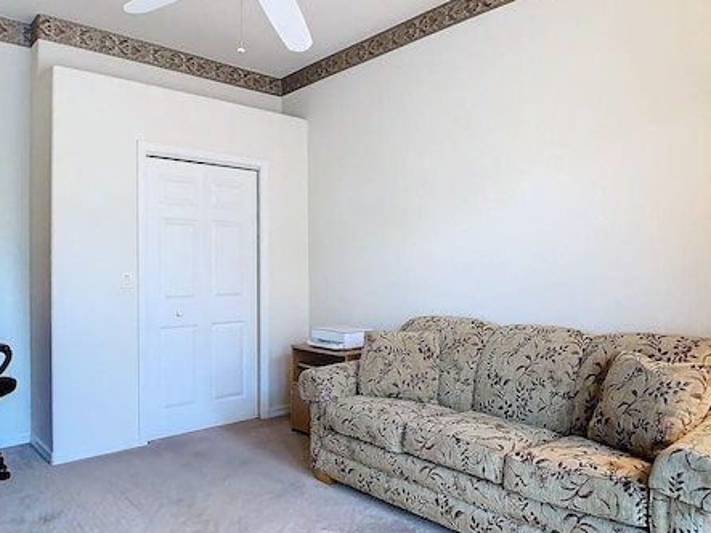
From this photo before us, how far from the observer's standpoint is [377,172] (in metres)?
4.19

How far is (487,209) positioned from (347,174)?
1382 mm

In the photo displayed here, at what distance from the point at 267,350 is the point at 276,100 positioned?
2.23 m

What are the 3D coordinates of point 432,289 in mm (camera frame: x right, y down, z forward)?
(523, 159, 3774)

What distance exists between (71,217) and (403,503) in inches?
105

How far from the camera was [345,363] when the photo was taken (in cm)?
338

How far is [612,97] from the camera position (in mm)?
2876

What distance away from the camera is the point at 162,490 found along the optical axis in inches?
122

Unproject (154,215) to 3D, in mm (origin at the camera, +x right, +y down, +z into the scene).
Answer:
(-1409, -352, 4045)

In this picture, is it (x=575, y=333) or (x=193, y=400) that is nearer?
(x=575, y=333)

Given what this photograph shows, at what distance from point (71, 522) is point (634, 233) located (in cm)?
309

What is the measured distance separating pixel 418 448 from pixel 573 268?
1301 millimetres

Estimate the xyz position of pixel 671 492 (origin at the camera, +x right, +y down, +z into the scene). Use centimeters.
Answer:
(102, 73, 176)

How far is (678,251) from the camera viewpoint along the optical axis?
8.63 feet

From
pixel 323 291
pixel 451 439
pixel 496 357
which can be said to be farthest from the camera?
pixel 323 291

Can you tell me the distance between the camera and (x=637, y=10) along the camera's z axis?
9.11ft

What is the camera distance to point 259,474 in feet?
10.8

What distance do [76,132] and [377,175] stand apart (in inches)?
79.0

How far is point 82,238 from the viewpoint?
368 centimetres

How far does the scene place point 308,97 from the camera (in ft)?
15.8

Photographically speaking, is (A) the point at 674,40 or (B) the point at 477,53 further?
(B) the point at 477,53

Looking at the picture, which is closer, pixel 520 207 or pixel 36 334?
pixel 520 207

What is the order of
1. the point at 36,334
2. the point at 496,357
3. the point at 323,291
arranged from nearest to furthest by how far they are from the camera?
the point at 496,357
the point at 36,334
the point at 323,291
